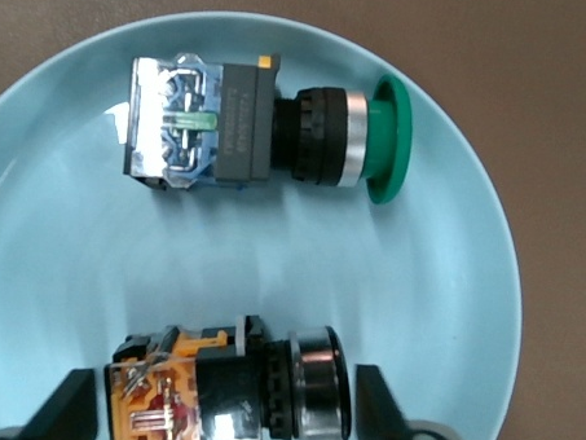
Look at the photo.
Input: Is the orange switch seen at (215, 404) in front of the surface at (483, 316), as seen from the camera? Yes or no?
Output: Yes.
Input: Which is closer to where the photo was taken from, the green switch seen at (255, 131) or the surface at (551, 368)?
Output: The green switch seen at (255, 131).
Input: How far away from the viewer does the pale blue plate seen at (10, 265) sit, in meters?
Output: 0.15 m.
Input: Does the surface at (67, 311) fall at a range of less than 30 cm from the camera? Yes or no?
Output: Yes.
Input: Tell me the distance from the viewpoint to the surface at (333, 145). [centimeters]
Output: 14 cm.
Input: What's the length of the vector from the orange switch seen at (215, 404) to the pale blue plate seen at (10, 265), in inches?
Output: 3 in.
